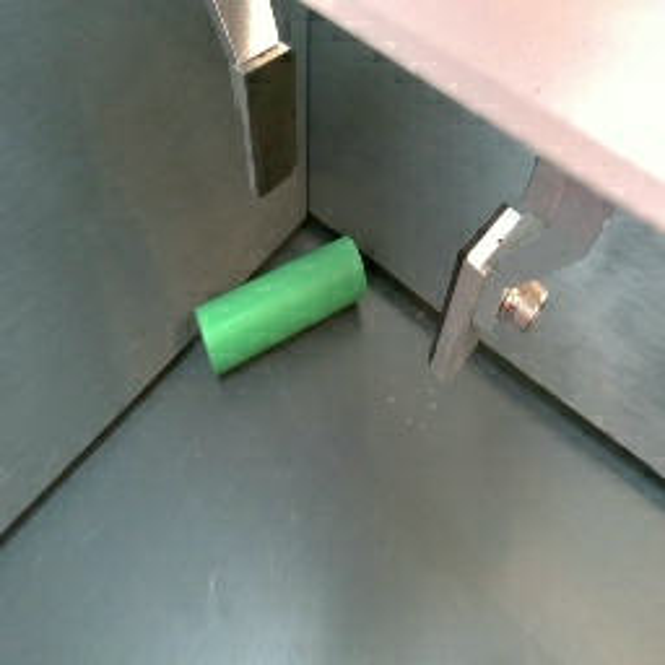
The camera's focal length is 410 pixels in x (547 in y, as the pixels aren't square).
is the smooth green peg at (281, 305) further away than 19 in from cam no
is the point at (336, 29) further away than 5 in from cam yes
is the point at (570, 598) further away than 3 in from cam yes
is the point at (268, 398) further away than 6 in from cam yes
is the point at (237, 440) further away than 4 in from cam yes
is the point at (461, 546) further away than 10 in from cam no
